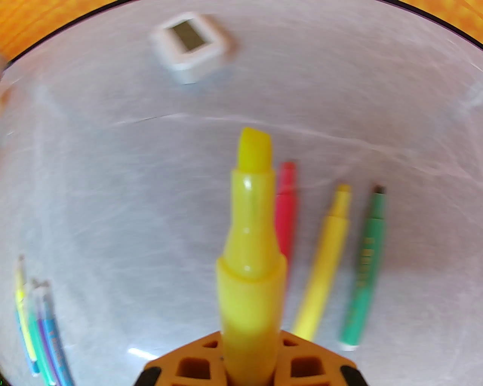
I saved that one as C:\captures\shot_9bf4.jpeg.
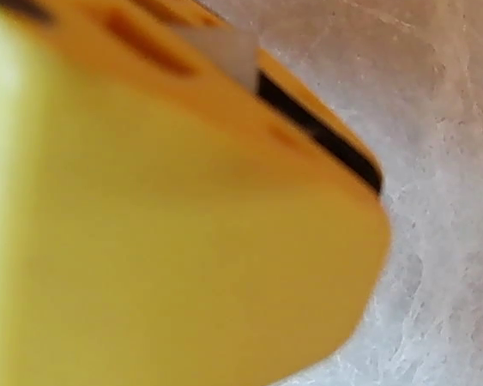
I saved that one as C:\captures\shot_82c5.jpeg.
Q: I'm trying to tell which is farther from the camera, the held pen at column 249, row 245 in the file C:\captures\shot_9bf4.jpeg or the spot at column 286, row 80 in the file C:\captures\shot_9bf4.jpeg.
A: the spot at column 286, row 80 in the file C:\captures\shot_9bf4.jpeg
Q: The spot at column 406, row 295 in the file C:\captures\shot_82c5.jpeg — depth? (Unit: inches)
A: 8.5 inches
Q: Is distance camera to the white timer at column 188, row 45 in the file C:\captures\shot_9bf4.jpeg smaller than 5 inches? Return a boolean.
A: false
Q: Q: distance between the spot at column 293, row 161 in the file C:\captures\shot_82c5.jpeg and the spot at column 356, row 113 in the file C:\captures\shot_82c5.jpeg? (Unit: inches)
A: 8.5 inches
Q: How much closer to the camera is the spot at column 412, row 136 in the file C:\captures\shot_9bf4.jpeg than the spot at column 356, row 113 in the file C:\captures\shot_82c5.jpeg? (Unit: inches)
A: 2.8 inches
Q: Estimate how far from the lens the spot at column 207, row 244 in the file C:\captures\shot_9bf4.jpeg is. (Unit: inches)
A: 7.3 inches
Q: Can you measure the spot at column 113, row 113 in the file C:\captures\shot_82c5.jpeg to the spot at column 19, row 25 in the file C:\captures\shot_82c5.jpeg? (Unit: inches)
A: 0.3 inches
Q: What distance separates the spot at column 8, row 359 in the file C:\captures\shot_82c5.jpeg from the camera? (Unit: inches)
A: 1.3 inches
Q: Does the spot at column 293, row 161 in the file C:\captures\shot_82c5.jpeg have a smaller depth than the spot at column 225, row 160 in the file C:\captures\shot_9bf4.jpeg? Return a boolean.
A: true
